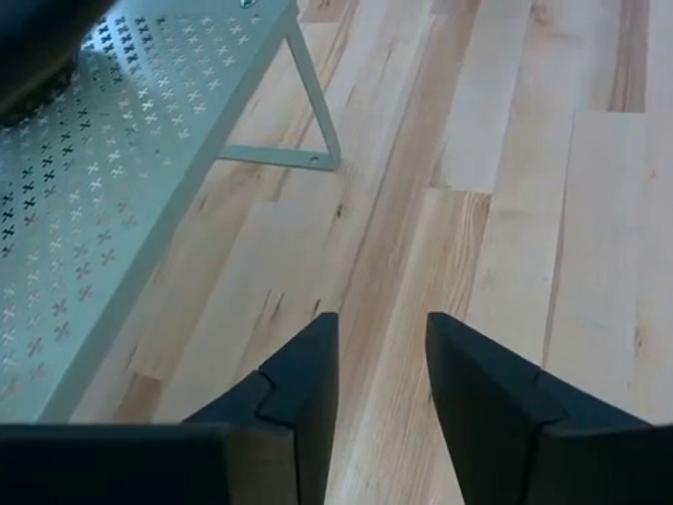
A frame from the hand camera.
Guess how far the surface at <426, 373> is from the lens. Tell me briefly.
It's roughly 25.8 centimetres from the lens.

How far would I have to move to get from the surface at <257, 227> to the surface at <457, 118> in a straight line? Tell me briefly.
Close to 17.3 centimetres.

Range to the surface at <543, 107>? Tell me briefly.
The depth is 32.8 centimetres.

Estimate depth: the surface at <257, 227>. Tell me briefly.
That's 34.3 centimetres.

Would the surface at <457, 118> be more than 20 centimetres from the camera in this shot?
yep

